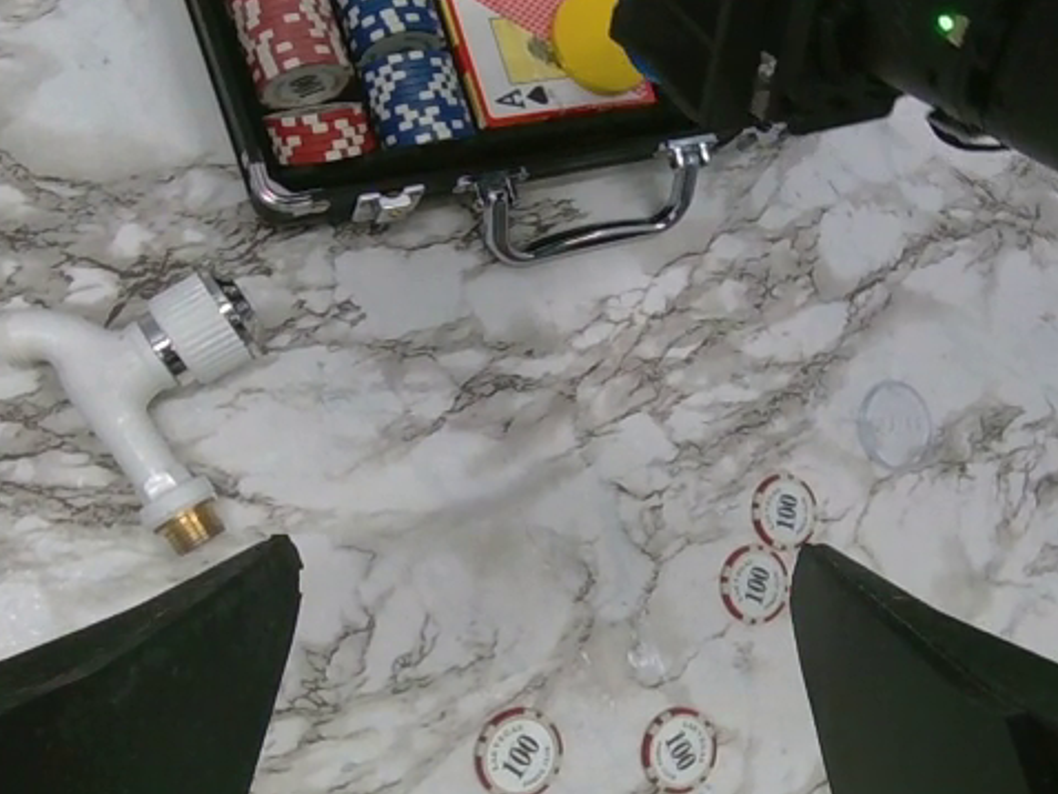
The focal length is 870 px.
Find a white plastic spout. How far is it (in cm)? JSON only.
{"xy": [198, 329], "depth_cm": 31.7}
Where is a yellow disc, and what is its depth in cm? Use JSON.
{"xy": [597, 63], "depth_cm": 39.6}
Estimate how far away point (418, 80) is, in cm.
34.9
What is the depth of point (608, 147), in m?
0.400
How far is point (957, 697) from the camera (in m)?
0.085
